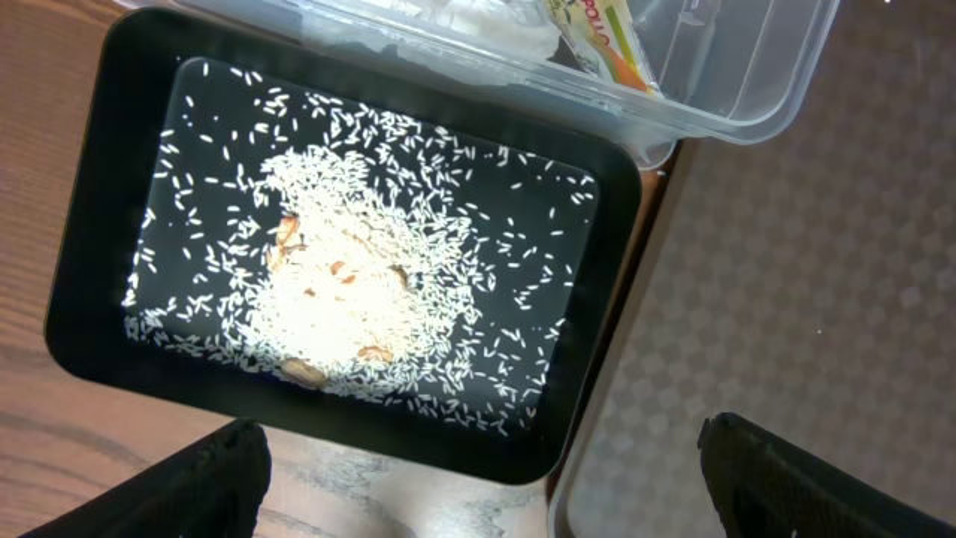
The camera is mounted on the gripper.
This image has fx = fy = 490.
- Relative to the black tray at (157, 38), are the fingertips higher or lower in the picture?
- Lower.
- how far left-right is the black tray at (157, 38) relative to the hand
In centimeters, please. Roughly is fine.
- 16 cm to the left.
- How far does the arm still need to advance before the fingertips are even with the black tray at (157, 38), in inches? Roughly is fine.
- 8 in.
